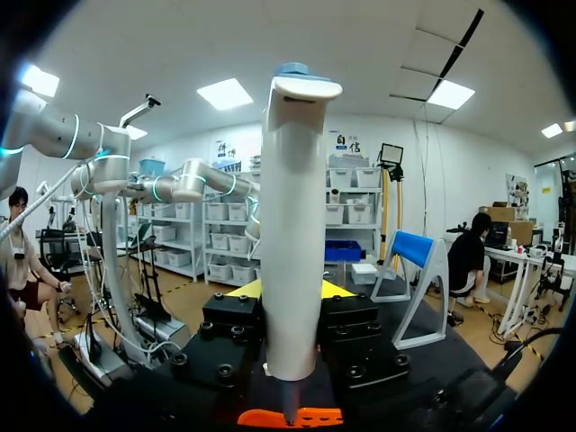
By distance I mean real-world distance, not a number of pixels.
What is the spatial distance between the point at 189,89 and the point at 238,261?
100.63 inches

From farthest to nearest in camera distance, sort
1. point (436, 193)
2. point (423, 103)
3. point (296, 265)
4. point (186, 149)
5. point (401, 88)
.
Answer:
1. point (186, 149)
2. point (436, 193)
3. point (423, 103)
4. point (401, 88)
5. point (296, 265)

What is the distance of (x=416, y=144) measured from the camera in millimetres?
2388

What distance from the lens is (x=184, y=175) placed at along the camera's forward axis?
0.705 m

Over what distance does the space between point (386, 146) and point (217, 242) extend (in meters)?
2.465

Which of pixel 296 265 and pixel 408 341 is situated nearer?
pixel 296 265

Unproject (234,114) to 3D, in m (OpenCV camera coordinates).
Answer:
(-0.925, -1.539, 2.698)

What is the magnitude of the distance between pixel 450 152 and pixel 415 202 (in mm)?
1206

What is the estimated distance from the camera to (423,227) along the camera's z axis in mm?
2342

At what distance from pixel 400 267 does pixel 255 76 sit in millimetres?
3149

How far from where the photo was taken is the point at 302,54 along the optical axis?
1428mm

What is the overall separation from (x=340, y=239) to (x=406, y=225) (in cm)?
101.9

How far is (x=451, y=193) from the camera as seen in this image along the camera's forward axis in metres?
2.249

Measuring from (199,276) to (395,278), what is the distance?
114.88 inches

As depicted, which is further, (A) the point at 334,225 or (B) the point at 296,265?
(A) the point at 334,225

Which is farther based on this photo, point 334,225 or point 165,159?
point 165,159

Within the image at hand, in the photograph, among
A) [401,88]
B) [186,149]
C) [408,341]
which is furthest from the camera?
[186,149]

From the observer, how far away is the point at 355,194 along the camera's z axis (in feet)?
7.561

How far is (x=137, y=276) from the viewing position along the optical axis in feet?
7.245

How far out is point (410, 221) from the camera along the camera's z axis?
2395 mm

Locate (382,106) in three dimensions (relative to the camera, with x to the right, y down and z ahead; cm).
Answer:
(133.6, -151.6, 225.4)

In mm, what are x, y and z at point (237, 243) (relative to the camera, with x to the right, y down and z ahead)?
(-708, 432, 2371)

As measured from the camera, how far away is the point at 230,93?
6.699 ft
